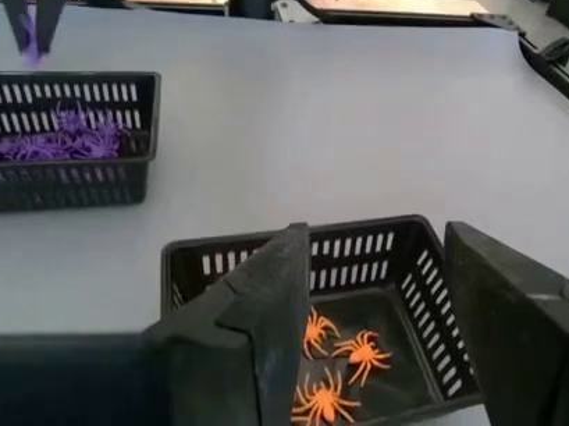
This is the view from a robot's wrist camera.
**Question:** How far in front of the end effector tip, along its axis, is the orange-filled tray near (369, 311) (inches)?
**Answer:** 5.3 in.

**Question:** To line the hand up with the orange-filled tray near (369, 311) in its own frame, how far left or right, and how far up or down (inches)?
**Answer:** 0.4 in to the right and 4.8 in down.

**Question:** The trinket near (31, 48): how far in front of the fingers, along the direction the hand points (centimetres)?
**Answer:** 15.3 cm.

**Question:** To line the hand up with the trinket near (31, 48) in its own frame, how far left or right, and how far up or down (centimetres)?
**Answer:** 17.4 cm to the left and 3.3 cm up.

